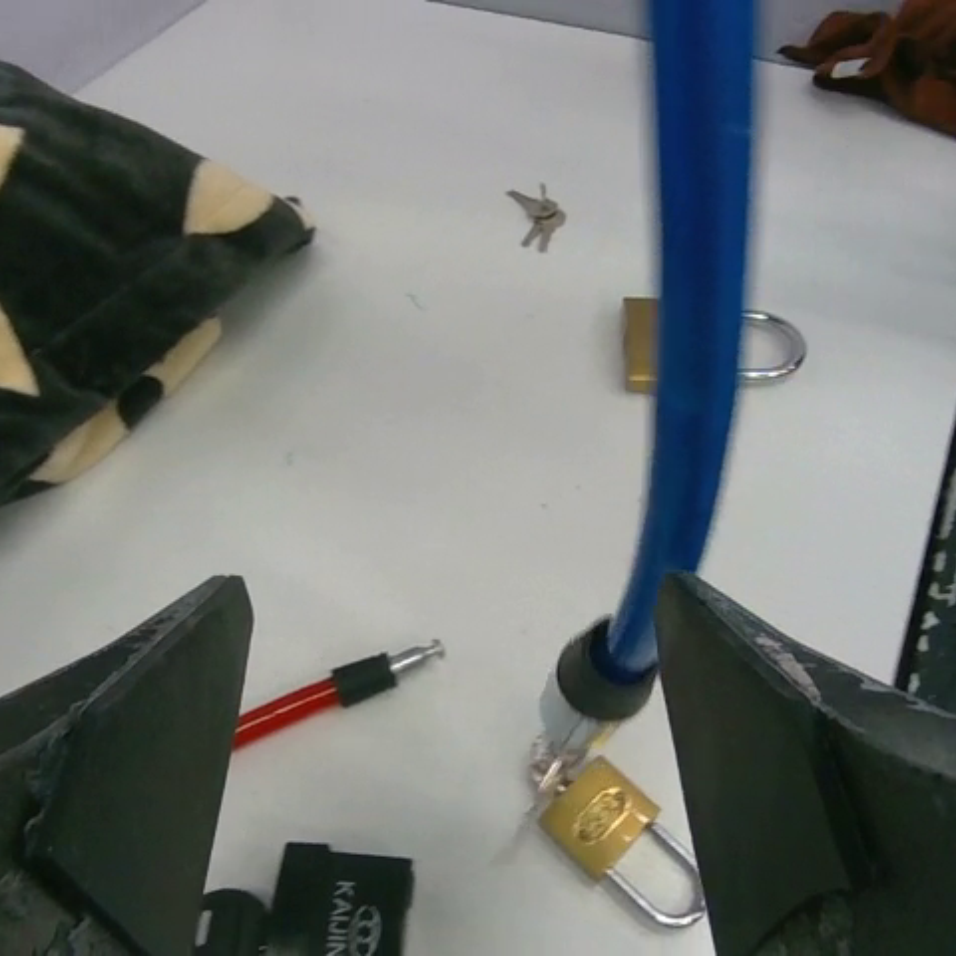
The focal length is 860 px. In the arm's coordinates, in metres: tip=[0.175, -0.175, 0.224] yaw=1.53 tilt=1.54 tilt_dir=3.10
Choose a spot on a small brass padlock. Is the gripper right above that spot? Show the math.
Small brass padlock: at (600, 815)
Spot straight below the gripper: (500, 889)
Offset right in the image ~ 0.039 m
Offset up in the image ~ 0.024 m
Image right, in the arm's axes = (cos(yaw), sin(yaw)) = (cos(1.53), sin(1.53)) = (0.041, 0.999)
Image up, in the arm's axes = (-sin(yaw), cos(yaw)) = (-0.999, 0.041)
Move = offset right * image right + offset up * image up = 0.039 * (0.041, 0.999) + 0.024 * (-0.999, 0.041) = (-0.022, 0.040) m
Target = tip + move = (0.175, -0.175) + (-0.022, 0.040) = (0.153, -0.135) m
Distance to move = sqrt((-0.022)**2 + 0.040**2) = 0.046 m
Lined up (within 0.02 m)? 0.046 >= 0.02, so no
